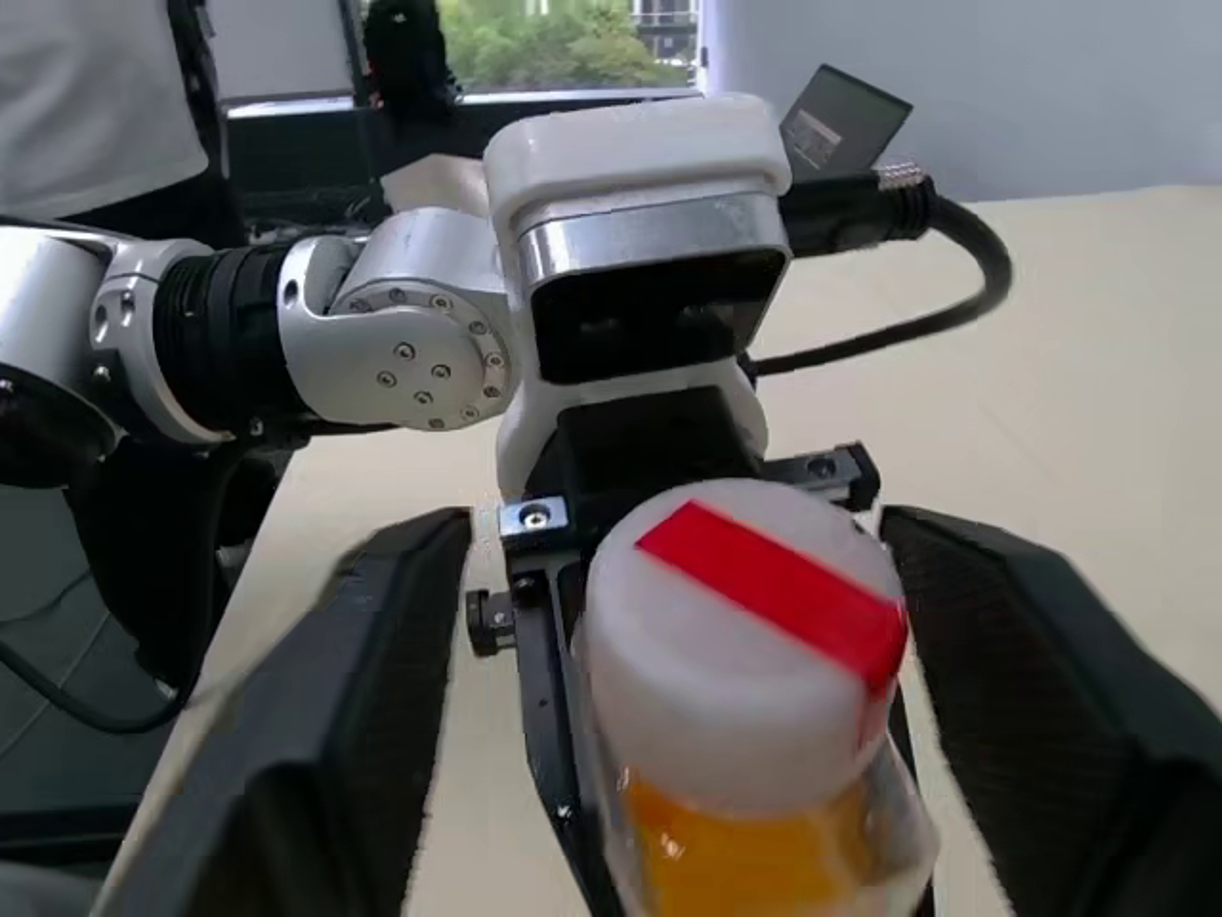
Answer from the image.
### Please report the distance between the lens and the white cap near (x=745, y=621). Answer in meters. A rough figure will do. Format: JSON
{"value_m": 0.09}

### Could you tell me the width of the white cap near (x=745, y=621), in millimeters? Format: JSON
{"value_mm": 36}

